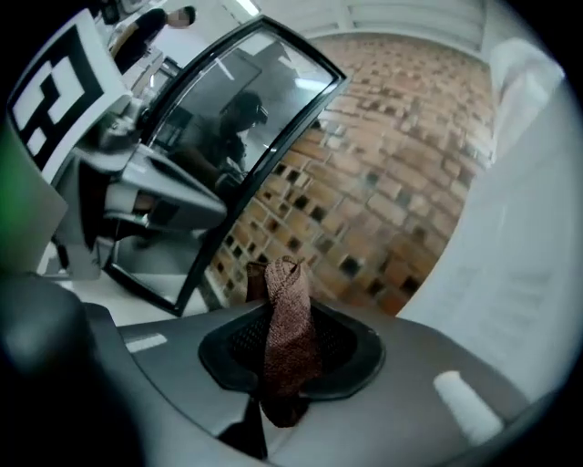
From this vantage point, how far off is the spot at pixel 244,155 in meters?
0.319 m

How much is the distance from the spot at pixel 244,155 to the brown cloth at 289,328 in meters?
0.374 m

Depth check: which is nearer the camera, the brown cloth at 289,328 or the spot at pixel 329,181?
the brown cloth at 289,328

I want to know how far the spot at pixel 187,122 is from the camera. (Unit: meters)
0.242 m

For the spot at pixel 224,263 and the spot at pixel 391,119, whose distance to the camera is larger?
the spot at pixel 224,263

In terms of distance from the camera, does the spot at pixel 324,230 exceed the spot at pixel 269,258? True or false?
false

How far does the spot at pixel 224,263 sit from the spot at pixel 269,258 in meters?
0.238 m

